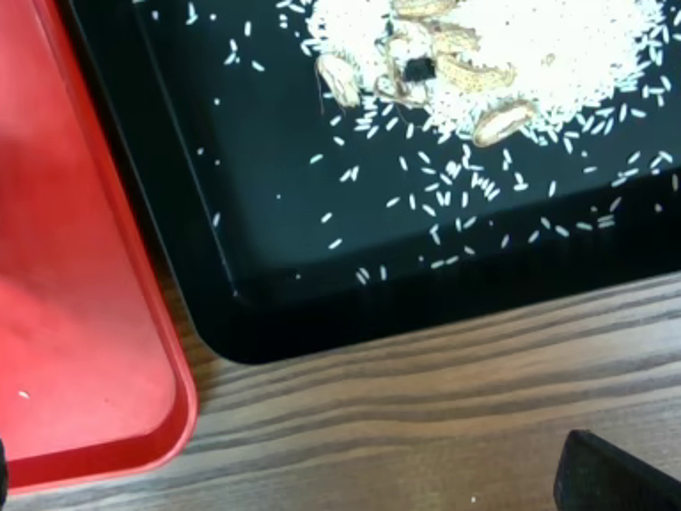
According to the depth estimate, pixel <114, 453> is 30.5 cm from the camera.
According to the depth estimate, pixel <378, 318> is 26.4 cm from the camera.
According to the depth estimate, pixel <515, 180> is 25.7 cm from the camera.
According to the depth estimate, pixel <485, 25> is 23.3 cm from the camera.
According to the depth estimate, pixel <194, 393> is 28.1 cm from the camera.
